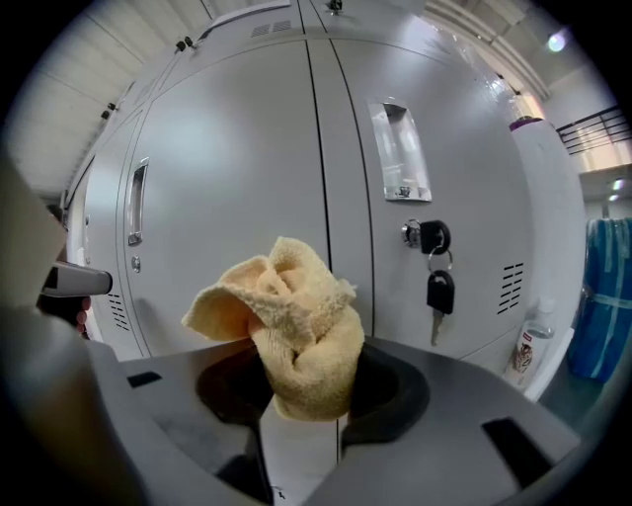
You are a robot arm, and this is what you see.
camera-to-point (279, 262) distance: 3.7in
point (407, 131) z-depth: 3.7in
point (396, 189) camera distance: 3.9in
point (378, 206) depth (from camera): 3.9in
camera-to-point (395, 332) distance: 4.2in
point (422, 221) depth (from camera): 3.9in
